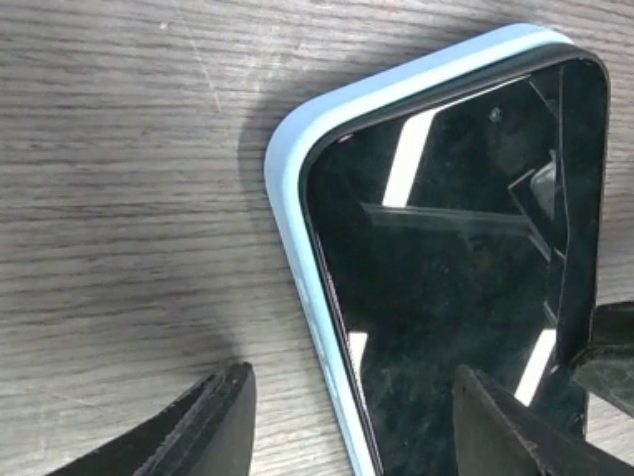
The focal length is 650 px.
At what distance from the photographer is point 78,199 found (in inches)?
4.70

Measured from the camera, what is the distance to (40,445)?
0.448 ft

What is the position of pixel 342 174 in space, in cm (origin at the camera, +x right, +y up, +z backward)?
(0.5, 1.2, -12.5)

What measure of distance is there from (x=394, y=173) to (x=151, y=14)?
0.051m

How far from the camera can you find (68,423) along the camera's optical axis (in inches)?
5.42

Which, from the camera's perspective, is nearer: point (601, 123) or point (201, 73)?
point (201, 73)

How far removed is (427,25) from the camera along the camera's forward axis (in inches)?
5.32

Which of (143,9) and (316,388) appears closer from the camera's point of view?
(143,9)

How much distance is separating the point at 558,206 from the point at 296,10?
0.249ft

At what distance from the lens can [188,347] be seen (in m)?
0.143

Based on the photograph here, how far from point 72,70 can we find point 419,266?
0.254ft

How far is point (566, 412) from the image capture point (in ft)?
0.643

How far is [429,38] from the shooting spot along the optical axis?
5.38 inches

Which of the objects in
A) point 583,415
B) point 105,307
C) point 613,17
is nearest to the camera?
point 105,307

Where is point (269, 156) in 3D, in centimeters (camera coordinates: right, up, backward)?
(-0.9, 1.5, -12.8)

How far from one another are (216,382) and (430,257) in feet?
0.175

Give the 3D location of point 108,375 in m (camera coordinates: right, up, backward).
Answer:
(-0.043, -0.029, -0.137)

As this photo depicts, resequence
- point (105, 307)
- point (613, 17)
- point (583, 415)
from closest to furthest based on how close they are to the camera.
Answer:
point (105, 307)
point (613, 17)
point (583, 415)

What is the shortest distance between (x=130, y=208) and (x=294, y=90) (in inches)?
1.50

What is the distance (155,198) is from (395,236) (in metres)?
0.049

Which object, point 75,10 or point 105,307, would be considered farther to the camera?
point 105,307

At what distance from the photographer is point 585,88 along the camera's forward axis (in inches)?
5.49

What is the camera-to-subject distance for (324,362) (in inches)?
5.93
